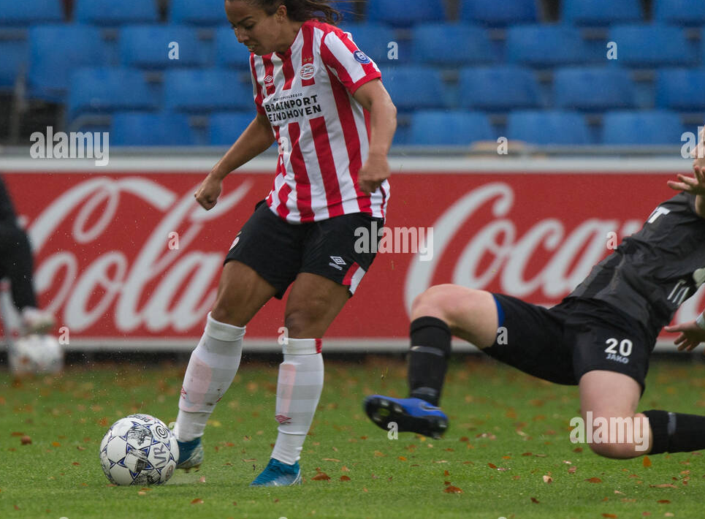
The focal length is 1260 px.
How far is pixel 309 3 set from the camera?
4.99m

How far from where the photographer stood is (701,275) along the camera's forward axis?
4.62 meters

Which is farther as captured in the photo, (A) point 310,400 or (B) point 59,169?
(B) point 59,169

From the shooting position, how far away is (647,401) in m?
8.16

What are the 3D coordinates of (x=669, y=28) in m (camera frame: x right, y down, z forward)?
(3.24, -2.36, 12.79)

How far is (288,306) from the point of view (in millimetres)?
4884

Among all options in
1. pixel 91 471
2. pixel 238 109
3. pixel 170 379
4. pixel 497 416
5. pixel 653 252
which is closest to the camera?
pixel 653 252

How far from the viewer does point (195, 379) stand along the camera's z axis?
512cm

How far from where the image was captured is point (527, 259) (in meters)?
9.94

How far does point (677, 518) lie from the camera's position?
414 centimetres

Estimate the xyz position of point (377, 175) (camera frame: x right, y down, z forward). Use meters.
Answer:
(0.09, -0.30, 4.41)

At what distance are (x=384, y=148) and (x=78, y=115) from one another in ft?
24.0

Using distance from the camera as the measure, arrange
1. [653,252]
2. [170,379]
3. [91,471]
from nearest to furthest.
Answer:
[653,252] → [91,471] → [170,379]

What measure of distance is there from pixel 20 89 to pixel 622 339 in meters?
8.67

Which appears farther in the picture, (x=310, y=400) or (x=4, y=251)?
(x=4, y=251)

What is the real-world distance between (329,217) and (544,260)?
17.3 ft

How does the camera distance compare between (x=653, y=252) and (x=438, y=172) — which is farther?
(x=438, y=172)

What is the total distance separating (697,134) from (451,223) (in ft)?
10.1

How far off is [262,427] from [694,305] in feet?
13.6

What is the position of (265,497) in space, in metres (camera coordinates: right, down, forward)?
(-0.32, 0.87, 4.60)

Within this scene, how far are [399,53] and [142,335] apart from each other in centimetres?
440

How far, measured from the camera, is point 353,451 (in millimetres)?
6191

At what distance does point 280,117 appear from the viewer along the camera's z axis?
5063mm
